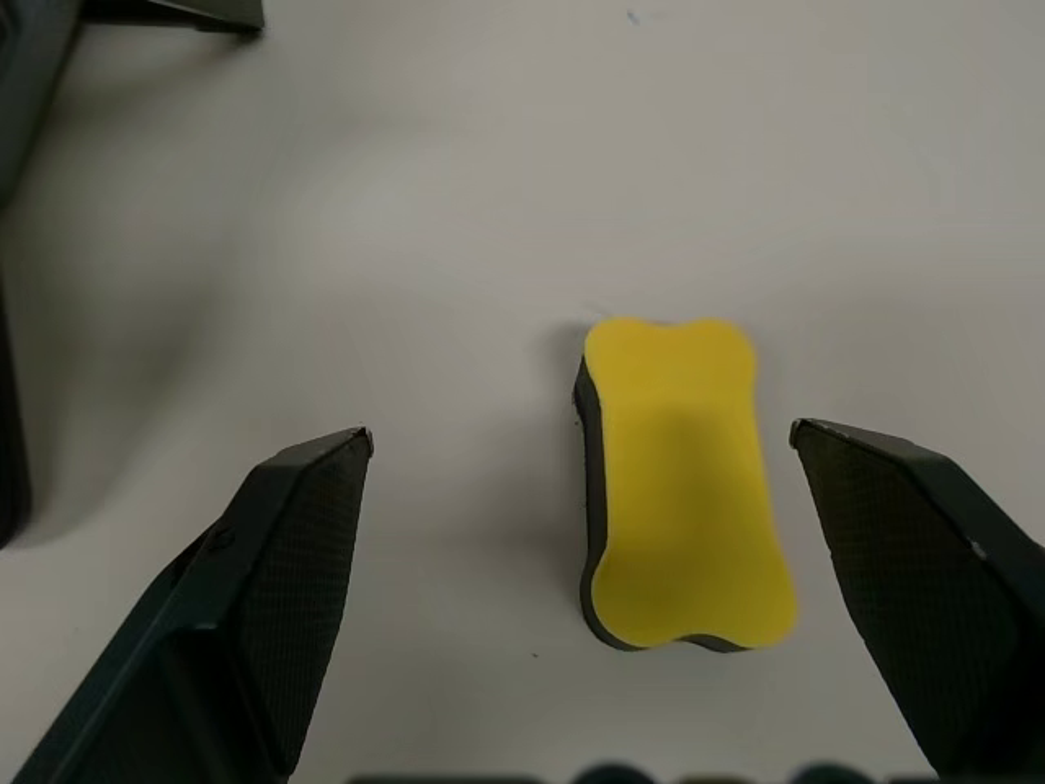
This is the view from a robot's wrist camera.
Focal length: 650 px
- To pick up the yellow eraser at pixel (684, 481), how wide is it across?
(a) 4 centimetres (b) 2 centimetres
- (a)
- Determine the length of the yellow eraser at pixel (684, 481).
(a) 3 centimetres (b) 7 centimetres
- (b)
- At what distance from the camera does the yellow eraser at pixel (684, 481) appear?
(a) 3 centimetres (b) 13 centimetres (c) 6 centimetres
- (b)
